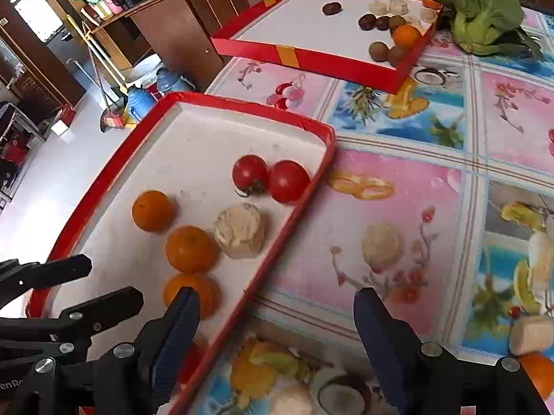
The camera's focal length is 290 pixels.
**Question:** will need to grip the red tomato seen at (290, 179), how wide is it
No need to be exact.
**Answer:** roughly 3cm

